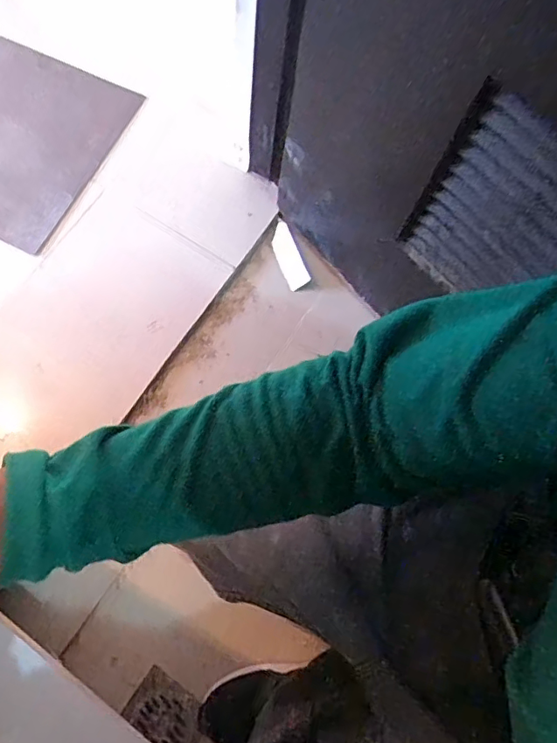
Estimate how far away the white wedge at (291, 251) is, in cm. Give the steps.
Opposite edges: (276, 224), (304, 287)
Real size ≈ 11.1 cm
Size in the image = √((304 - 276)² + (287 - 224)²) = 69 px
Focal length ≈ 540 px
Distance from the camera = focal length × real size / size in the image = 540 × 11.1 / 69 = 86.9 cm
